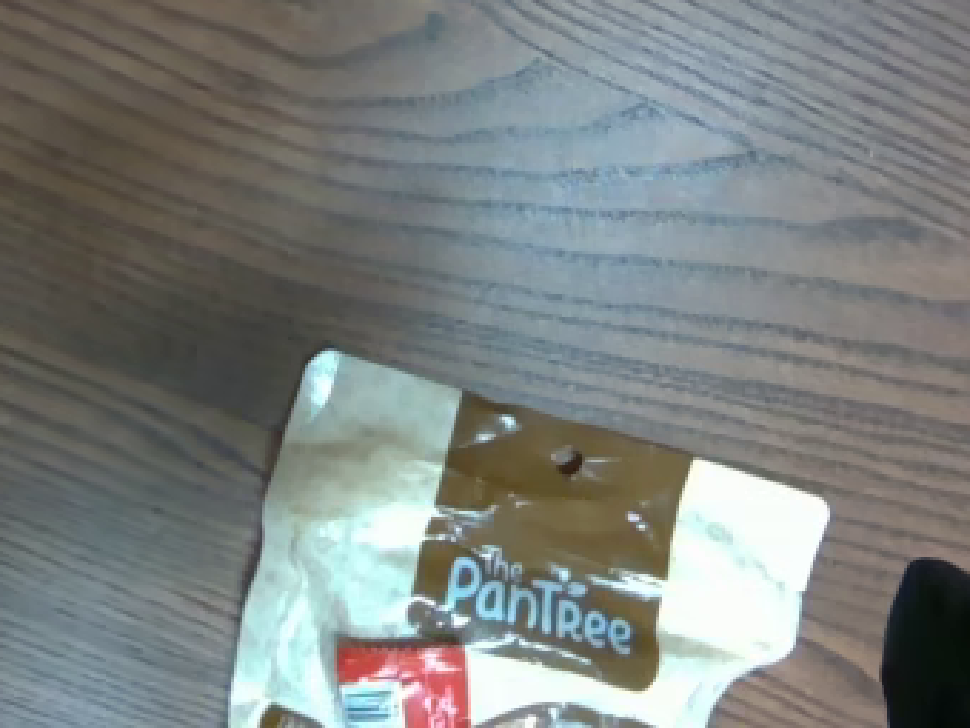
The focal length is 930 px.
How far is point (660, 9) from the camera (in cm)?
24.7
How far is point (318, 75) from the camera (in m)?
0.245
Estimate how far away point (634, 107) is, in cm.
25.0
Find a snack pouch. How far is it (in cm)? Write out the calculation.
Location: (560, 566)
Edge pixels: (258, 565), (716, 697)
Apparent size = sqrt((716 - 258)^2 + (697 - 565)^2) = 477 px
Actual size: about 13.5 cm
Depth = focal length * actual size / apparent size = 930 * 13.5 / 477 = 26.3 cm
